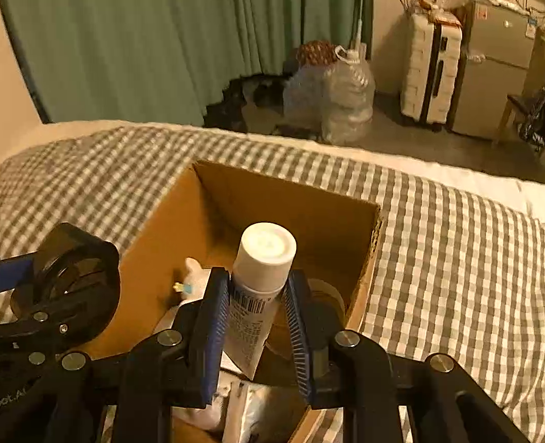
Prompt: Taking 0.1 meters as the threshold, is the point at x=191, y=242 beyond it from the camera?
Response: Yes

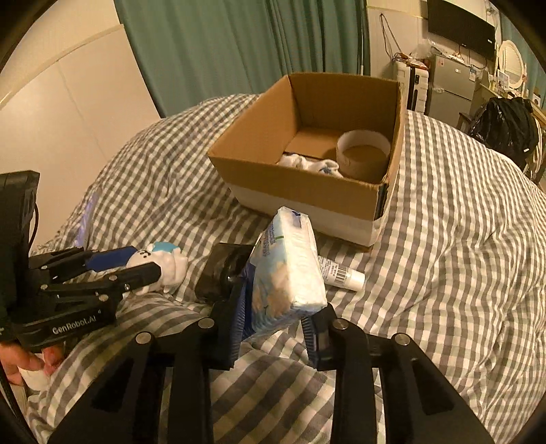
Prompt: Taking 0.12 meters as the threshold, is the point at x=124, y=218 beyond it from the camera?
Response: Yes

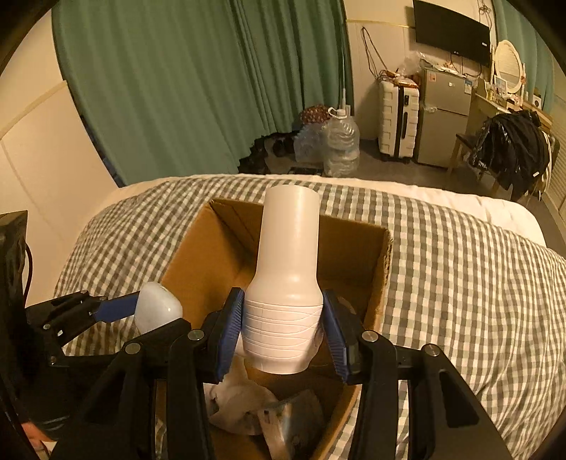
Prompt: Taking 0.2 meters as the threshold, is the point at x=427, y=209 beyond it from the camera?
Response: Yes

